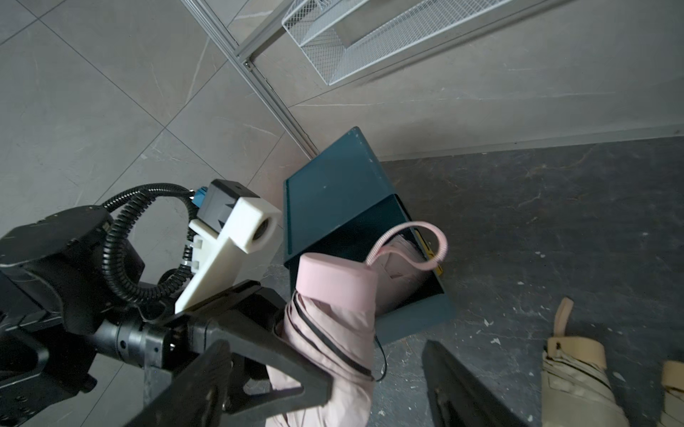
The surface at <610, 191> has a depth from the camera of 36.1 cm.
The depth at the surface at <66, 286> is 14.5 cm.
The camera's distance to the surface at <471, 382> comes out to 7.0 cm.
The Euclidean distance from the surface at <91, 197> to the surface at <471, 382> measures 72.6 cm.
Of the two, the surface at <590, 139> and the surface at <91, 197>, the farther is the surface at <91, 197>.
